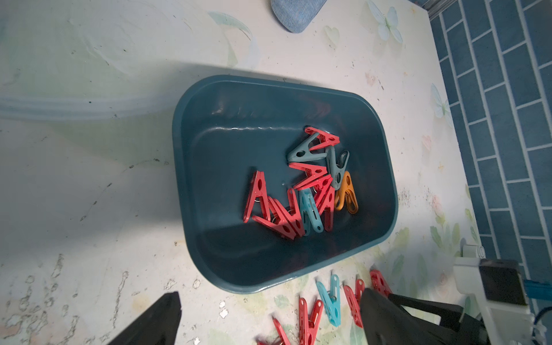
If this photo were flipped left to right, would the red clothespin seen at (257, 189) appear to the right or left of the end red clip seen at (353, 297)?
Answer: Right.
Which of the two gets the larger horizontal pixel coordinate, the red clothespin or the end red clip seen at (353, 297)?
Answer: The end red clip.
